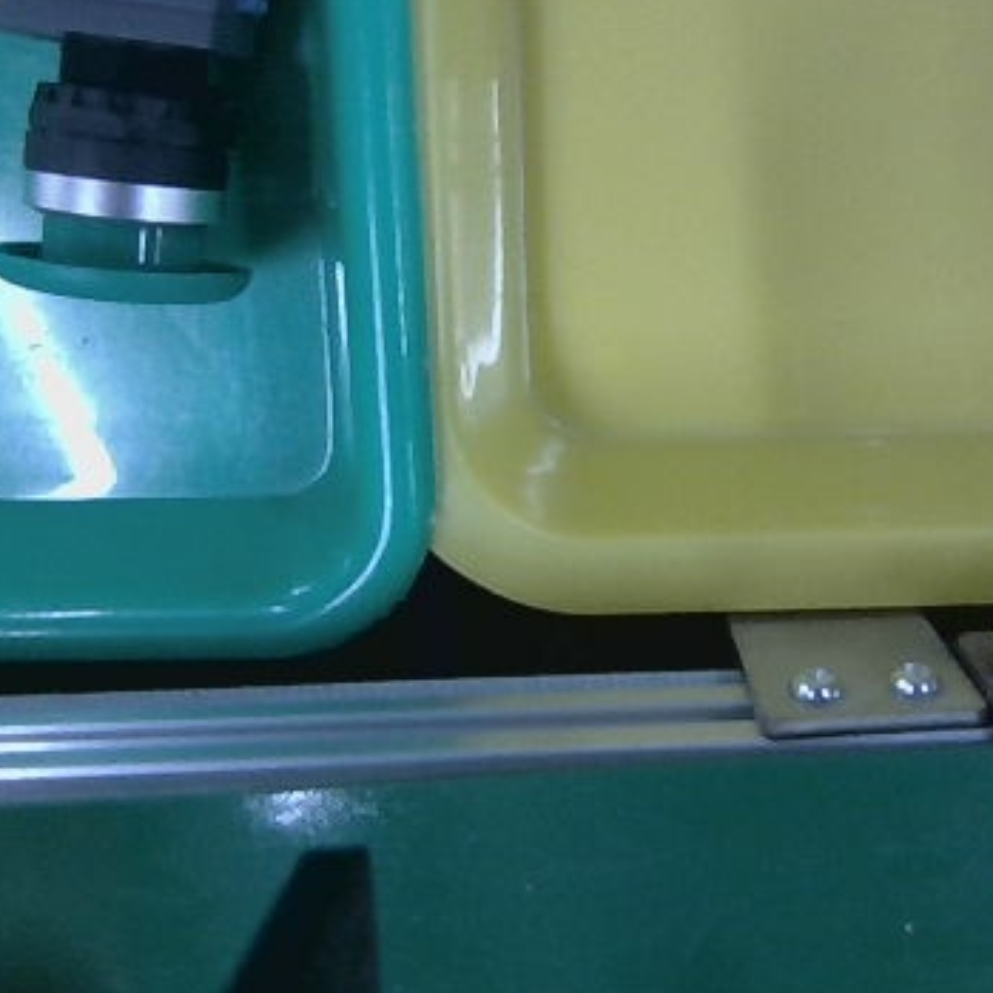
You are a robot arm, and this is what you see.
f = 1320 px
Operator: Would moving the gripper 41 mm in its pointing direction leave it still before the green tray at column 1, row 470?
Robot: yes
Operator: Which direction and how far sideways to align the fingertips with the green tray at column 1, row 470 (mm)?
Robot: 131 mm left
Operator: Which way to the yellow tray at column 911, row 237 from the tool tip, left or right?
Robot: right
Operator: Advance the TCP 40 mm along its approach direction: would it remain short of the yellow tray at column 911, row 237?
Robot: yes
Operator: For the yellow tray at column 911, row 237, give the up-or-down offset from the gripper's boresight in the wrist image. Report lengths in mm.
Robot: 76 mm up
